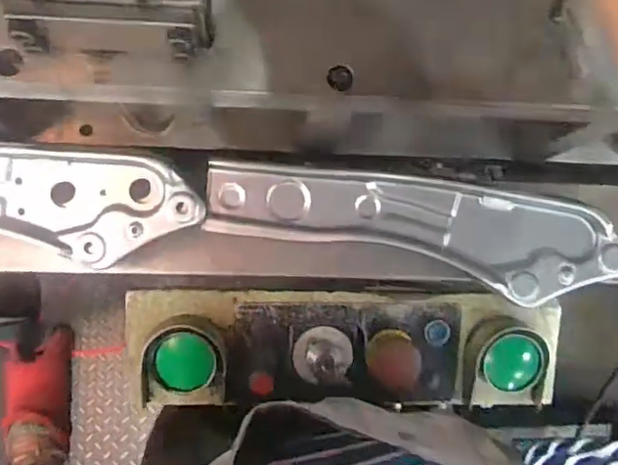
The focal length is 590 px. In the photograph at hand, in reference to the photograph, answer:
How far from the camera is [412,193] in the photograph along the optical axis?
24.28 inches

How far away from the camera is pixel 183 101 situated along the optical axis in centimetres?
61.9

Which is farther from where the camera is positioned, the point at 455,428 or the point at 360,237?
the point at 360,237

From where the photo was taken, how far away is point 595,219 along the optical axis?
61.5 cm

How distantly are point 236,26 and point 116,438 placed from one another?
0.58 meters

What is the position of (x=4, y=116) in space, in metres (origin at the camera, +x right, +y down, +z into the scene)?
(-0.315, -0.119, 0.604)

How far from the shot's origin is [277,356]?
66.6cm

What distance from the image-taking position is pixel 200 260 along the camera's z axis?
64.7 cm

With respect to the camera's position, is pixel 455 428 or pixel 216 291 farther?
pixel 216 291

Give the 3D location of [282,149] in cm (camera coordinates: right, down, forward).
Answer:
(-3.0, -9.4, 66.4)

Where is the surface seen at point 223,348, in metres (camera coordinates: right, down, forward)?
(-0.096, 0.131, 0.656)

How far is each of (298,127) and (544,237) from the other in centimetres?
28.8

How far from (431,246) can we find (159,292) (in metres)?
0.30

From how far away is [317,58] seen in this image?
2.038 feet

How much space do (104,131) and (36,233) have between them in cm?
12.9

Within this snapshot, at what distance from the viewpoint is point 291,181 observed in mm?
608

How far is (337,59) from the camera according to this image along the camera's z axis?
622mm

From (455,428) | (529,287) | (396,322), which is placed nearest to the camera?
(455,428)

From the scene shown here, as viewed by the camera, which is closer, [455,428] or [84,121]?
[455,428]

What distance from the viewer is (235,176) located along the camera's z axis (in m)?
0.61

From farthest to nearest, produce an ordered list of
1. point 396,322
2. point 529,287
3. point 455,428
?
point 396,322
point 529,287
point 455,428

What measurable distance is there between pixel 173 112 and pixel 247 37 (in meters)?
0.11

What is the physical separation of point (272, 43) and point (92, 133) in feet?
0.70
